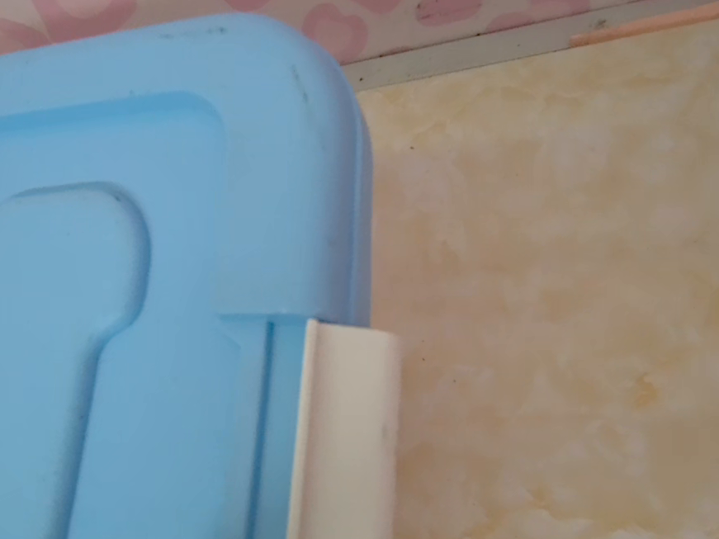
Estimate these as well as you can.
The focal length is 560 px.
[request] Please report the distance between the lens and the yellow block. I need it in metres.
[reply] I'd need a view that shows the yellow block, and this one doesn't.
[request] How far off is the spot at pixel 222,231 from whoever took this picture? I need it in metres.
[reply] I'd say 0.11m.
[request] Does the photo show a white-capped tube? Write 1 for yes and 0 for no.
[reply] 0
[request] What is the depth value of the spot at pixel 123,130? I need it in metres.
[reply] Estimated at 0.13m.
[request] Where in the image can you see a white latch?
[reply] 347,464
